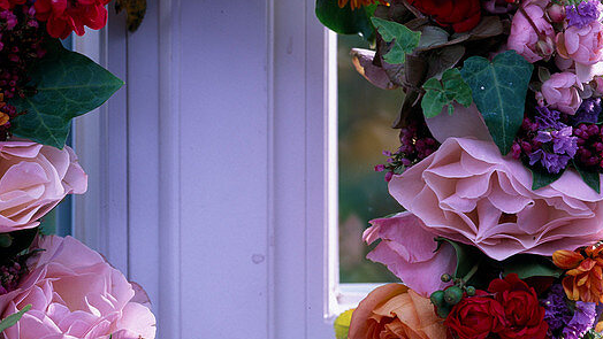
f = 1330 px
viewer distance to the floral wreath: 0.474 meters.
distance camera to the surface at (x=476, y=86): 0.485 meters.
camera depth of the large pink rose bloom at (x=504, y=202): 0.481 meters.
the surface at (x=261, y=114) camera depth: 0.555 meters.
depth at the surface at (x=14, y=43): 0.489 meters.
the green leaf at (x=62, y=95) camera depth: 0.496 meters.
